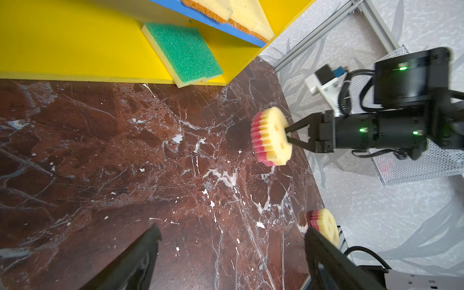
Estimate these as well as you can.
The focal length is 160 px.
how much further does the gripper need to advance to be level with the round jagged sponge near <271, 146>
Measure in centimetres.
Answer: 19.1 centimetres
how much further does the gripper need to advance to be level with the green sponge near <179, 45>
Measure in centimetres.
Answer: 31.1 centimetres
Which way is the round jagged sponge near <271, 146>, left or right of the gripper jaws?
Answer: Right
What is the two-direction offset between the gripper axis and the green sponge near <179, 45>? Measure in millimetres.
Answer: Left 97 millimetres; up 107 millimetres
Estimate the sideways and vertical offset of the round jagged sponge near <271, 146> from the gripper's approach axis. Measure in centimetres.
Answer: Right 7.4 centimetres; down 4.3 centimetres
